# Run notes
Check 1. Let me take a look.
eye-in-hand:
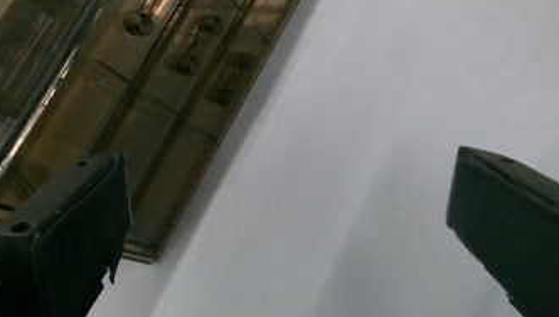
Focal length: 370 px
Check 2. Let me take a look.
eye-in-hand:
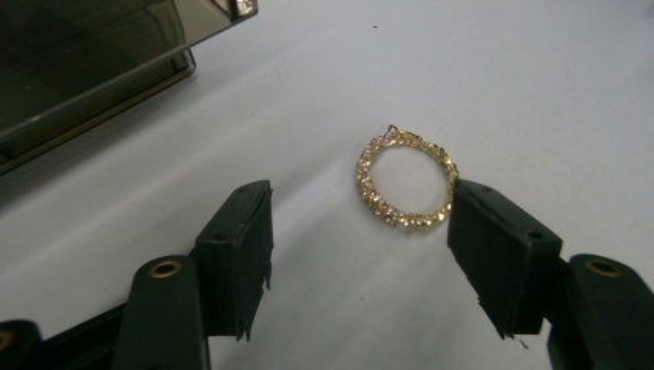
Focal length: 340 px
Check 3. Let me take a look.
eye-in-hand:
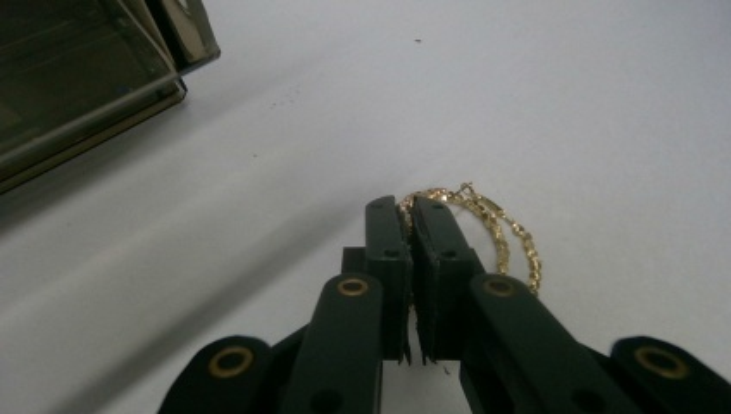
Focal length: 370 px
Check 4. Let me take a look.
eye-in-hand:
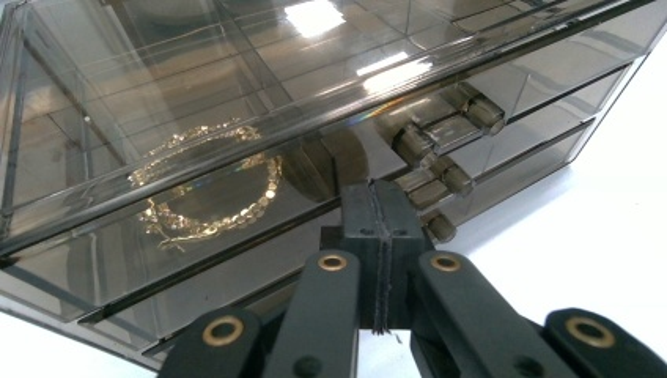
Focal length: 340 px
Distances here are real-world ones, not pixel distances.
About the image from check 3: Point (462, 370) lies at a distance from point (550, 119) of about 0.117 metres.
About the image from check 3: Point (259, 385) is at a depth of 0.054 metres.
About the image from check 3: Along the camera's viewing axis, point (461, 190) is 0.135 metres out.
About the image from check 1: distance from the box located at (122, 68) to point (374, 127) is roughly 0.123 metres
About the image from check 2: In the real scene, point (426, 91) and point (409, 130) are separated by 0.027 metres, point to point.
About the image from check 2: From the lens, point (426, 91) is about 0.168 metres away.
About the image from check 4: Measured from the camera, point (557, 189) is 0.189 metres away.
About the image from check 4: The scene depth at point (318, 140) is 0.085 metres.
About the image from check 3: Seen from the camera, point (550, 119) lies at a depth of 0.152 metres.
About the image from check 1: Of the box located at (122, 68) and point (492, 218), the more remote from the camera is the box located at (122, 68).
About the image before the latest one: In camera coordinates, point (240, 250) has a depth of 0.120 metres.
